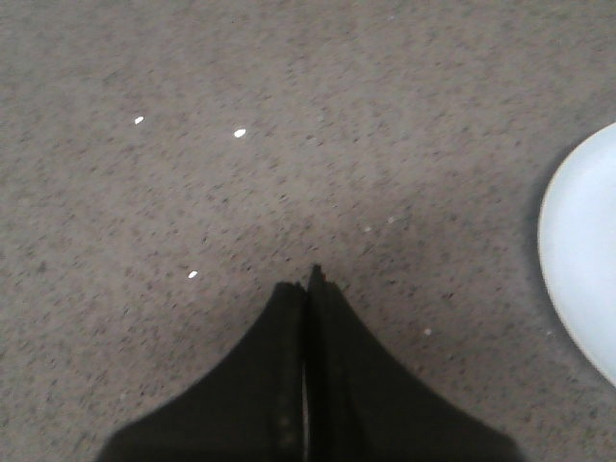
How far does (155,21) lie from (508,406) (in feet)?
1.167

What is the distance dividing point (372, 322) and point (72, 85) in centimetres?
27.9

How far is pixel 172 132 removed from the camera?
0.333 metres

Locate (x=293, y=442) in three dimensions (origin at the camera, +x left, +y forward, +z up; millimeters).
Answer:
(2, 61, -30)

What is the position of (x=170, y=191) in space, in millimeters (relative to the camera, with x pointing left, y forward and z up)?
(93, 317, 12)

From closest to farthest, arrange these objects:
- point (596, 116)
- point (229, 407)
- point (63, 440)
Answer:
point (229, 407)
point (63, 440)
point (596, 116)

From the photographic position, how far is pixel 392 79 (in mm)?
327

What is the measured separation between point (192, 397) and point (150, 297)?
24.0cm

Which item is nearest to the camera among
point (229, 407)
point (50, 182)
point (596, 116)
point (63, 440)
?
point (229, 407)

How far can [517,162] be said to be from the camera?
296 millimetres

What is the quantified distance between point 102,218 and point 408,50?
0.786 ft

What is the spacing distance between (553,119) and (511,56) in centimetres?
5.4

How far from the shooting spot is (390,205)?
29.6 cm

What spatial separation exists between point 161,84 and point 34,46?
0.381 ft

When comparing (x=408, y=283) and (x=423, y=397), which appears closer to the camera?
(x=423, y=397)

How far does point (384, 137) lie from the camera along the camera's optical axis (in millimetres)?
313

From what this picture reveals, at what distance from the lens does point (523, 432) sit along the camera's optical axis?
247 mm

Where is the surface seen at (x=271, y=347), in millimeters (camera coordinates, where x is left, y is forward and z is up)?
(7, 86, -25)

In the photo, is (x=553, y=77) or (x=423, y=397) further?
(x=553, y=77)

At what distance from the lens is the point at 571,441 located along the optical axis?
9.55 inches

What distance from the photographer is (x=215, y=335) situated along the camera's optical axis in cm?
28.1

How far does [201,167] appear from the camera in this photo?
0.321m

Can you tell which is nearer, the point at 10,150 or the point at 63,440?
the point at 63,440
